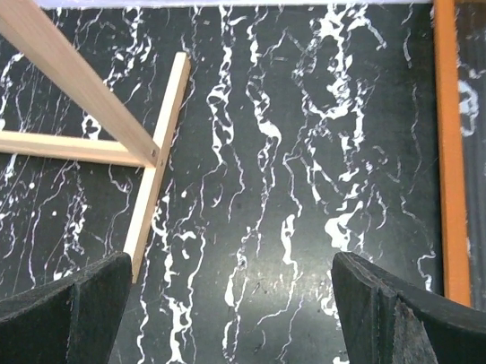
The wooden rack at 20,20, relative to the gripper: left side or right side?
Left
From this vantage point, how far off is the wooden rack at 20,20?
About 18.7 cm
